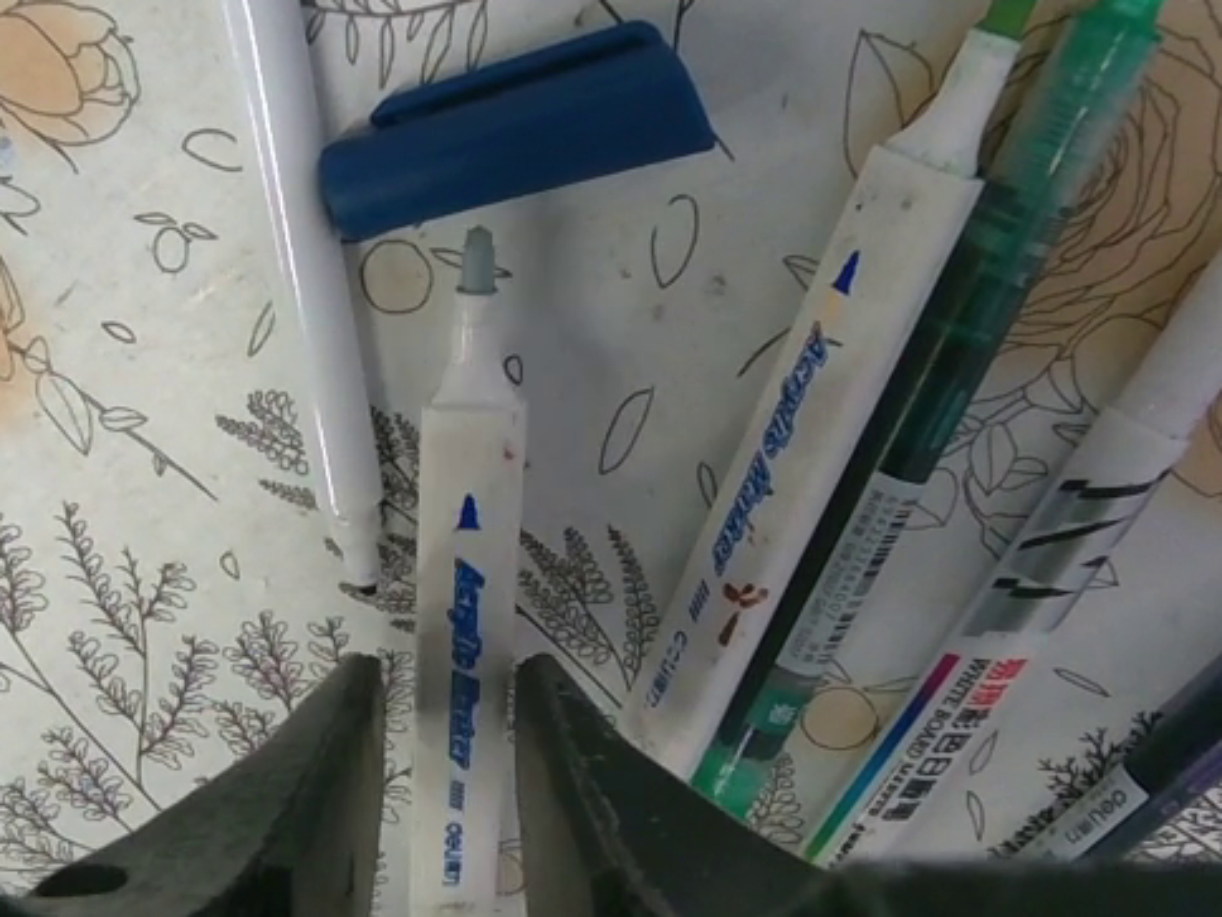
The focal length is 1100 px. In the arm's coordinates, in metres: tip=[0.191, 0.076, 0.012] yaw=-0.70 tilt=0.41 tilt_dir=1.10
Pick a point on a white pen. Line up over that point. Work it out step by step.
White pen: pixel (1099, 496)
Going straight down, the gripper lands at: (446, 674)
Error right in the image ≈ 0.078 m
Error up in the image ≈ 0.029 m
Image right, in the arm's axes = (cos(yaw), sin(yaw)) = (cos(-0.70), sin(-0.70)) = (0.765, -0.644)
Image up, in the arm's axes = (-sin(yaw), cos(yaw)) = (0.644, 0.765)
Move = error right × image right + error up × image up = 0.078 × (0.765, -0.644) + 0.029 × (0.644, 0.765) = (0.078, -0.028) m
New position = tip + move = (0.191, 0.076) + (0.078, -0.028) = (0.269, 0.048) m
Length of the move = √(0.078² + (-0.028)²) = 0.083 m
Lined up to begin with (within 0.02 m)? 0.083 ≥ 0.02, so no
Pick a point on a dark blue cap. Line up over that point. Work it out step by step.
Dark blue cap: pixel (571, 112)
Going straight down, the gripper lands at: (446, 674)
Error right in the image ≈ 0.015 m
Error up in the image ≈ 0.073 m
Image right, in the arm's axes = (cos(yaw), sin(yaw)) = (cos(-0.70), sin(-0.70)) = (0.765, -0.644)
Image up, in the arm's axes = (-sin(yaw), cos(yaw)) = (0.644, 0.765)
Move = error right × image right + error up × image up = 0.015 × (0.765, -0.644) + 0.073 × (0.644, 0.765) = (0.058, 0.046) m
New position = tip + move = (0.191, 0.076) + (0.058, 0.046) = (0.249, 0.122) m
Length of the move = √(0.058² + 0.046²) = 0.074 m
Lined up to begin with (within 0.02 m)? 0.074 ≥ 0.02, so no
